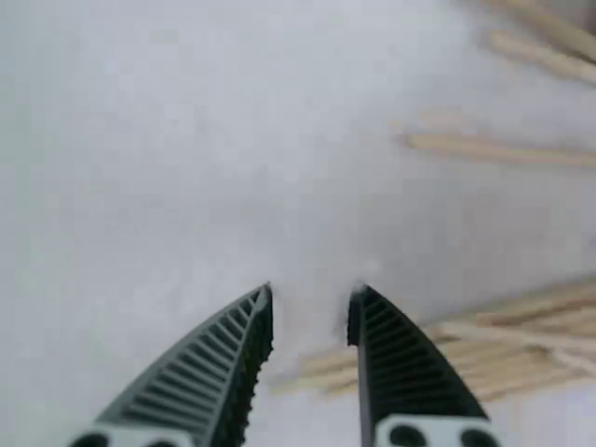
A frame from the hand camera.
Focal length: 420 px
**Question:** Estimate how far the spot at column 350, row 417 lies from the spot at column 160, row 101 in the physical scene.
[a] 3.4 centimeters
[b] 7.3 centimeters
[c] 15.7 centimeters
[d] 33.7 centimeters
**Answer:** [c] 15.7 centimeters

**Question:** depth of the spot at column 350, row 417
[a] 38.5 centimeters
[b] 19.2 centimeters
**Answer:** [b] 19.2 centimeters

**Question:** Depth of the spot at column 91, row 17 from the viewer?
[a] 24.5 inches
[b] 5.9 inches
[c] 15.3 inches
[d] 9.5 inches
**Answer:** [b] 5.9 inches

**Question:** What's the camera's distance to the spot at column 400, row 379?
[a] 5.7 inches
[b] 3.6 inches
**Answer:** [b] 3.6 inches

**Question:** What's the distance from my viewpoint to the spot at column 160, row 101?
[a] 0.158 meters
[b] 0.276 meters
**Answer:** [a] 0.158 meters

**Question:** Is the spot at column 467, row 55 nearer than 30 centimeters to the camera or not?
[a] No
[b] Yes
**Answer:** [b] Yes

